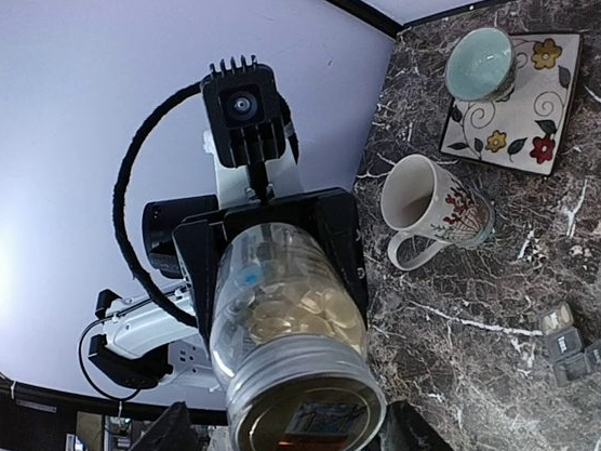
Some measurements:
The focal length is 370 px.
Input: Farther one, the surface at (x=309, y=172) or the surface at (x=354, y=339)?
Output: the surface at (x=309, y=172)
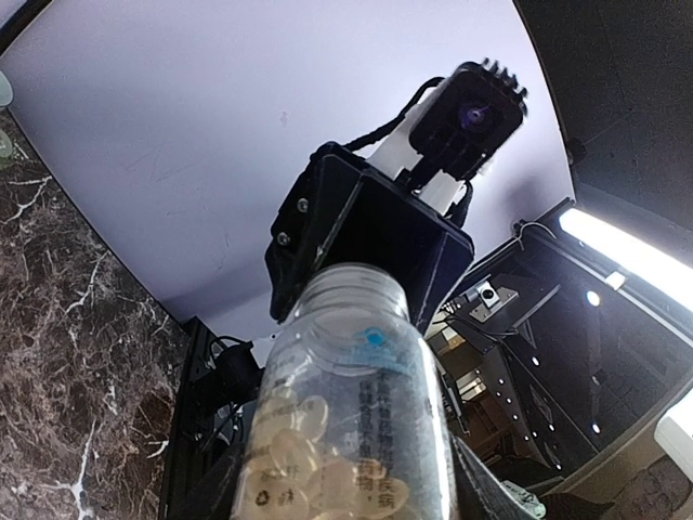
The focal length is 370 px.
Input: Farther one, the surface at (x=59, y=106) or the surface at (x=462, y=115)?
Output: the surface at (x=59, y=106)
